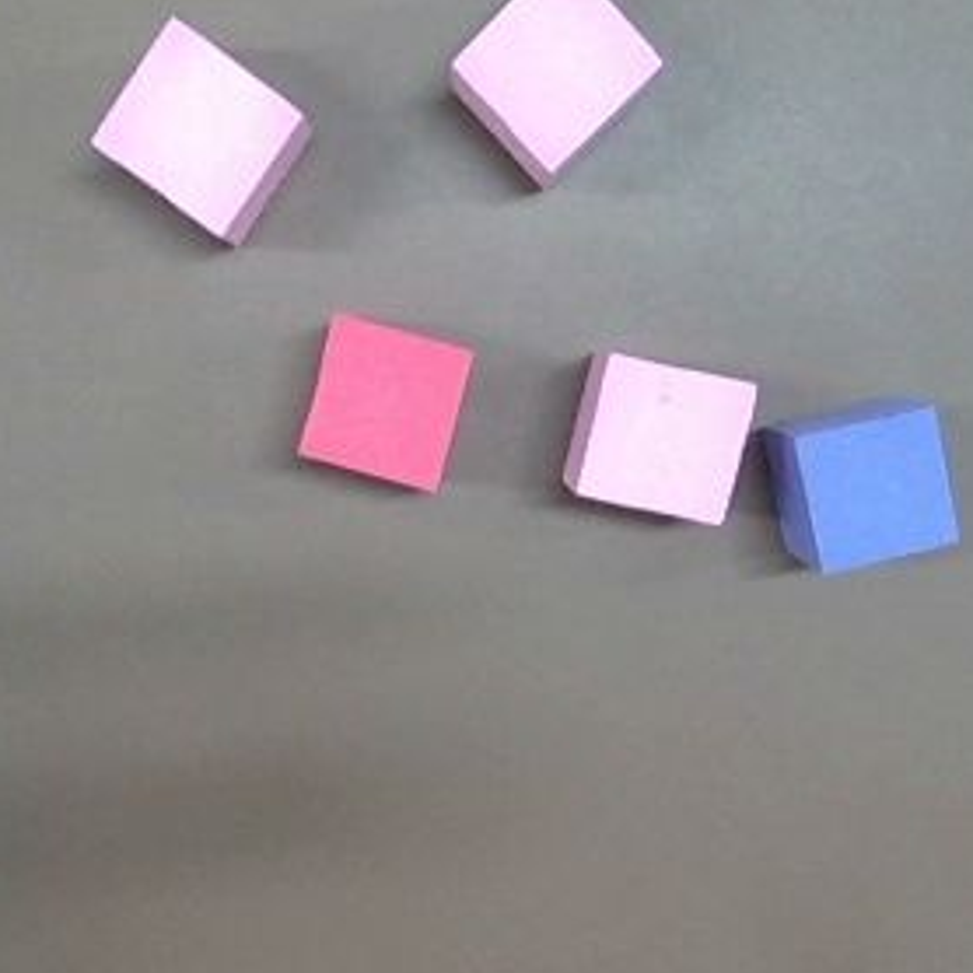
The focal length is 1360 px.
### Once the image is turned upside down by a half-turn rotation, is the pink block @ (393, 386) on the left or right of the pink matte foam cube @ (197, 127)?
left

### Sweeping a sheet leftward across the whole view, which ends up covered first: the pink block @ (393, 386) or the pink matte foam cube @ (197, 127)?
the pink block

